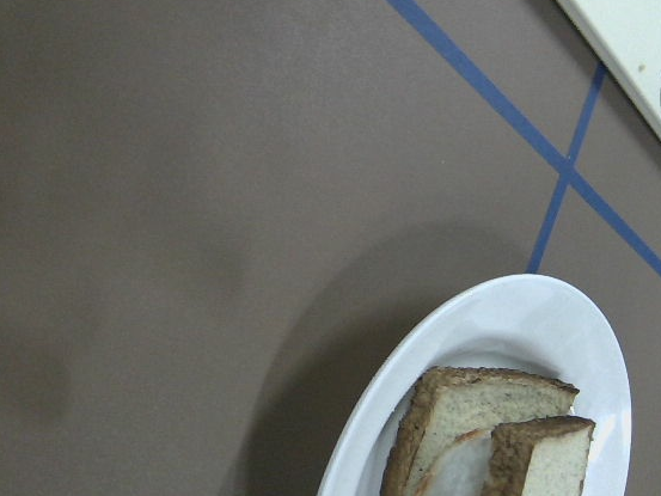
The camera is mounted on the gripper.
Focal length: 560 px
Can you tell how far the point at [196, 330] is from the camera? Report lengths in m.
~0.201 m
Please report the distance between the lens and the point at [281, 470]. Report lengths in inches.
~8.9 in
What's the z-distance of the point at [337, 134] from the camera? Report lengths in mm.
~230 mm
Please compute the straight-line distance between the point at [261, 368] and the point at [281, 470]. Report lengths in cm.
~4.5 cm
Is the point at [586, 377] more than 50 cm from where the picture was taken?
No
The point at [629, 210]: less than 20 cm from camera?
No
